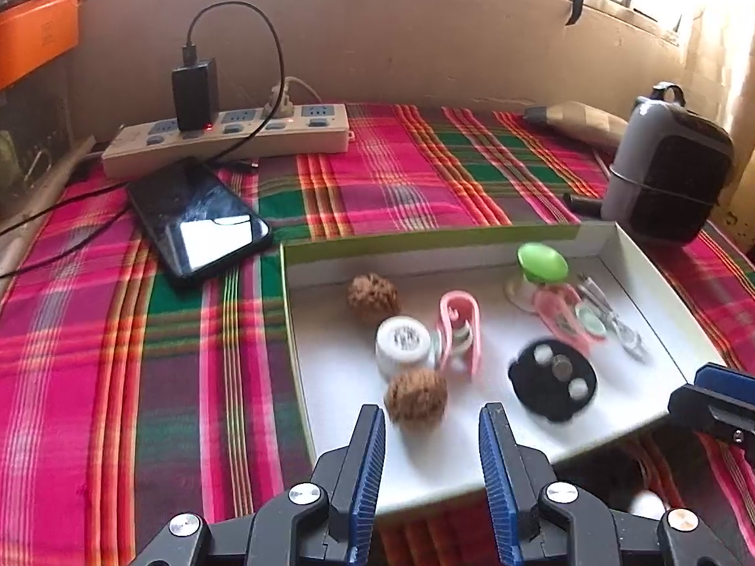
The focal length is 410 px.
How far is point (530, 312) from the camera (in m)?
0.25
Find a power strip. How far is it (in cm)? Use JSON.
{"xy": [319, 129], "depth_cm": 33.8}
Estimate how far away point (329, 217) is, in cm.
28.4
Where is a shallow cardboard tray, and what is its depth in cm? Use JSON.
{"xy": [429, 467], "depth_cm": 17.4}
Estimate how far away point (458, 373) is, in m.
0.21
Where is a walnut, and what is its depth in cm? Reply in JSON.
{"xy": [370, 295], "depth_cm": 20.8}
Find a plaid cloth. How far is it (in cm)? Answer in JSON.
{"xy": [129, 402], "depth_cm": 16.4}
